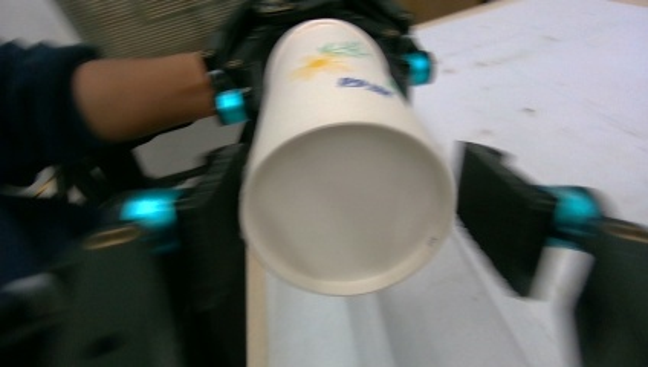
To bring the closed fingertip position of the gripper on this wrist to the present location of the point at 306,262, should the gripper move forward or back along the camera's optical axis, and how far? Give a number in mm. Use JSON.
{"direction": "back", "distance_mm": 23}

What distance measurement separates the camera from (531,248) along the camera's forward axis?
74mm

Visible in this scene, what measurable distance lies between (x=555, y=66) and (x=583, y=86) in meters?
0.053

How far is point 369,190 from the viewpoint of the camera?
0.262ft

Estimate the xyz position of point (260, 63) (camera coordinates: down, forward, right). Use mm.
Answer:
(-58, 162, -31)

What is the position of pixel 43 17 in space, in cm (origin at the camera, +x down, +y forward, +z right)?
(-73.4, 146.5, -124.1)

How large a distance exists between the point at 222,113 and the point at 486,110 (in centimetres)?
27.0

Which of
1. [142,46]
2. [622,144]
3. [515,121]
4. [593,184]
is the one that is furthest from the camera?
[142,46]

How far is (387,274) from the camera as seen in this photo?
3.55 inches

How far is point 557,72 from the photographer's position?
1.119 feet

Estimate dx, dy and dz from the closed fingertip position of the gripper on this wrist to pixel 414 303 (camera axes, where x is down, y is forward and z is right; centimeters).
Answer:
(6.2, 7.7, 4.3)

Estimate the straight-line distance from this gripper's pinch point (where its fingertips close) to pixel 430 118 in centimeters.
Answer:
25.0

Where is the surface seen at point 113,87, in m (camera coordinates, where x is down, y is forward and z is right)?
(-0.089, 0.309, -0.197)

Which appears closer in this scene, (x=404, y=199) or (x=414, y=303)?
(x=404, y=199)

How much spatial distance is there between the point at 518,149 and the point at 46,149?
424 millimetres

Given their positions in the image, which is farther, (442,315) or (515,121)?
(515,121)

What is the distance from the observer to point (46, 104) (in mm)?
298

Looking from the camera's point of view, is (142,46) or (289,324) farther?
(142,46)

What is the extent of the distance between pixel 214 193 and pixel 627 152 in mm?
291

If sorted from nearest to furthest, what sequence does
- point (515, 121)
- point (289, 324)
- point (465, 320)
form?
point (465, 320)
point (289, 324)
point (515, 121)

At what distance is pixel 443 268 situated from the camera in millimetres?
202

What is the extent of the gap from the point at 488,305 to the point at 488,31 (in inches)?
16.88

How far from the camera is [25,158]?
0.310m

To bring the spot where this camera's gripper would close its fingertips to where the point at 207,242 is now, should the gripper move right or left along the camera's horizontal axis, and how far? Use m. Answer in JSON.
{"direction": "left", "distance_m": 0.035}

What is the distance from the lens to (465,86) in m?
0.364

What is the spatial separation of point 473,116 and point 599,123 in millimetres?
96

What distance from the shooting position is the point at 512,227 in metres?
0.076
